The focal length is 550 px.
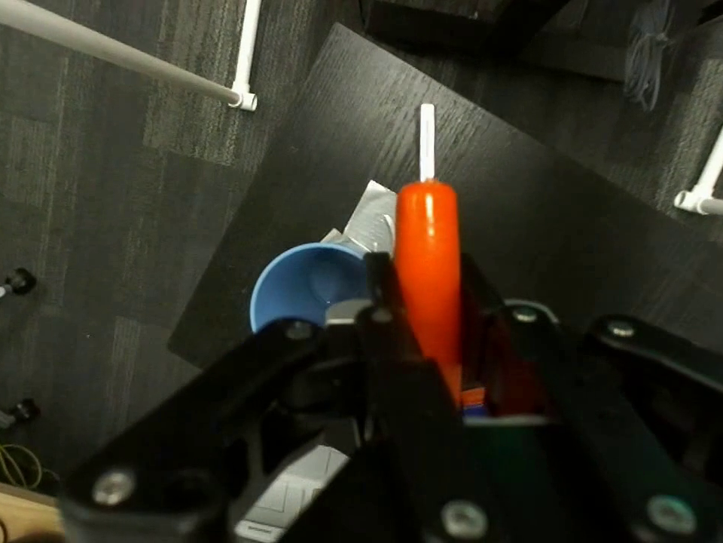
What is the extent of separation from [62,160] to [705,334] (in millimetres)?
1302

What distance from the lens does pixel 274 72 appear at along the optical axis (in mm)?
1169

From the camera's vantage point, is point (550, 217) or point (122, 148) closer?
point (550, 217)

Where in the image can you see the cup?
[292,283]

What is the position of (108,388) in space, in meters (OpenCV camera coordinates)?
(-0.626, 0.289, 1.334)

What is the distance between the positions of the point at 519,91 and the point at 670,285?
793mm

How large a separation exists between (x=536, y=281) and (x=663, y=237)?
9.5cm

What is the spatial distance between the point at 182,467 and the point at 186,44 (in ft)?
4.074

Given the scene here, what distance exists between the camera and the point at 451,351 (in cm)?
15.3

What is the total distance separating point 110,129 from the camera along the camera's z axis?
1234mm

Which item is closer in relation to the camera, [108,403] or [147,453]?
[147,453]

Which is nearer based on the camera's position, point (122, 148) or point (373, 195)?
point (373, 195)

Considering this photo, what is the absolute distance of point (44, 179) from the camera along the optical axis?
4.167 feet

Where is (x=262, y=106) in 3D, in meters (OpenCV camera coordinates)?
(-0.215, -0.356, 1.185)

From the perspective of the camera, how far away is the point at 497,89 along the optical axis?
1.132 m

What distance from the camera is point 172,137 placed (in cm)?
122.1

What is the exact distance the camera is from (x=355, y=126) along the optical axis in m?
0.448

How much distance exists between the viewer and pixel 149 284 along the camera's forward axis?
128.3cm
